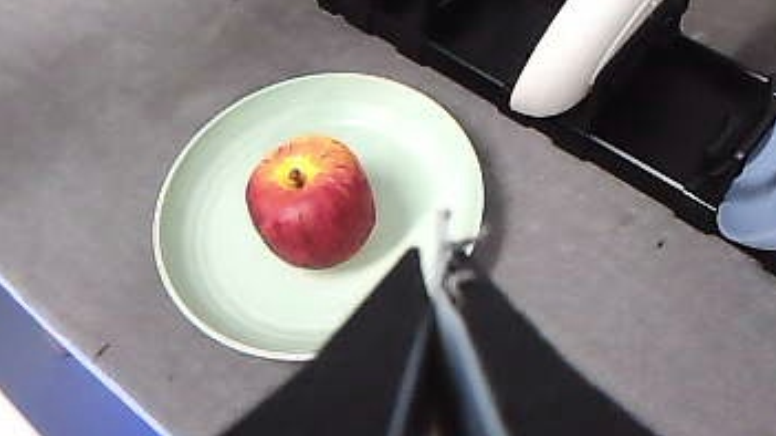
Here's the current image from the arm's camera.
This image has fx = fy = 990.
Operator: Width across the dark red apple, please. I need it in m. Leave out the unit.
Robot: 0.066
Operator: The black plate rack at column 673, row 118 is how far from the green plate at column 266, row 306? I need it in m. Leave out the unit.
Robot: 0.278
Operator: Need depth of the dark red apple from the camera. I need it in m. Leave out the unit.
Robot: 0.547
